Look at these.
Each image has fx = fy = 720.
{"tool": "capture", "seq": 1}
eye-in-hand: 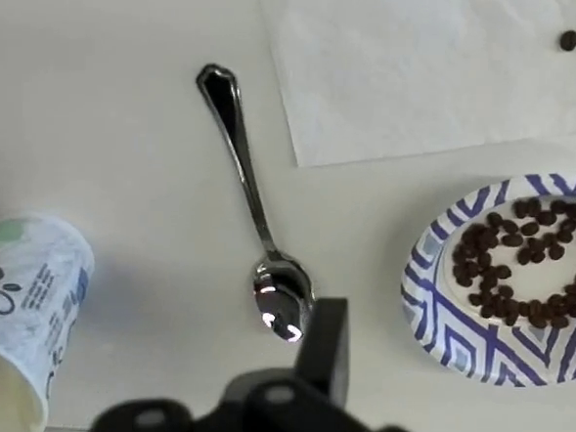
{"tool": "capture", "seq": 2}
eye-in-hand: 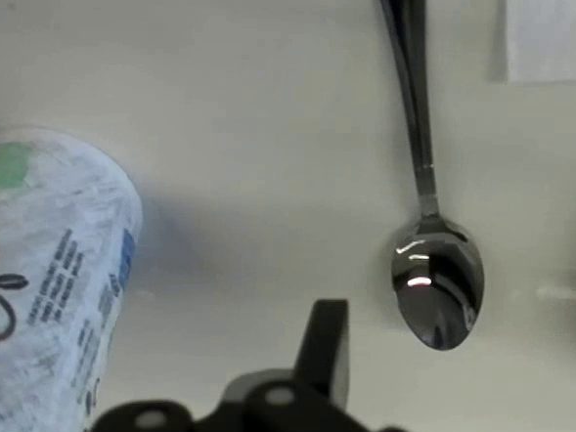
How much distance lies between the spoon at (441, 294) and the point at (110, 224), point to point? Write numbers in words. eleven centimetres
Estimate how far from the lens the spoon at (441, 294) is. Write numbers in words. twenty-five centimetres
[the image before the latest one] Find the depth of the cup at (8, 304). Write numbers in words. thirty-five centimetres
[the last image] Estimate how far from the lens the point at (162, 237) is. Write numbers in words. twenty-eight centimetres
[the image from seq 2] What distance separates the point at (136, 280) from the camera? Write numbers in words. thirty centimetres
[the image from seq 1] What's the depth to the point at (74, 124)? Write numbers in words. thirty-nine centimetres
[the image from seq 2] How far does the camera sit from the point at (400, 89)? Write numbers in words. twenty-two centimetres
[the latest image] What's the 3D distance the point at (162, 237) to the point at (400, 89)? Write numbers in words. eleven centimetres
